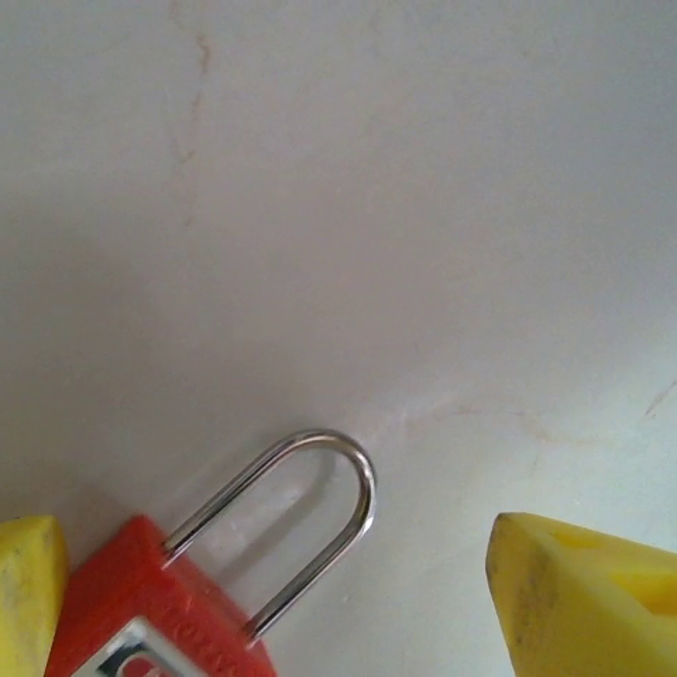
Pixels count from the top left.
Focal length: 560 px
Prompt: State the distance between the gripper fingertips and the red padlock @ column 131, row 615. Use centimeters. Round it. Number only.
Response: 3

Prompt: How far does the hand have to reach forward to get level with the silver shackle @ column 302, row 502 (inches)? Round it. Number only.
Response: 1

